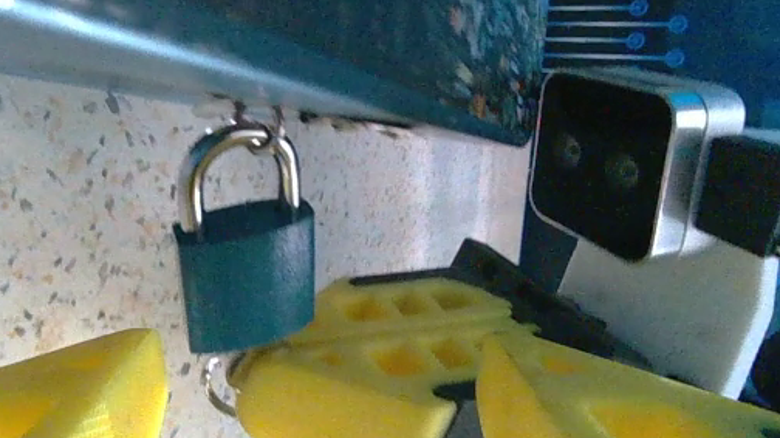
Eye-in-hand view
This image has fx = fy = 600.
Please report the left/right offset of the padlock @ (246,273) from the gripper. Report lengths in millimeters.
Something like 13 mm left.
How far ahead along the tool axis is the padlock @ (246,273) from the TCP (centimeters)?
1.4 cm forward.
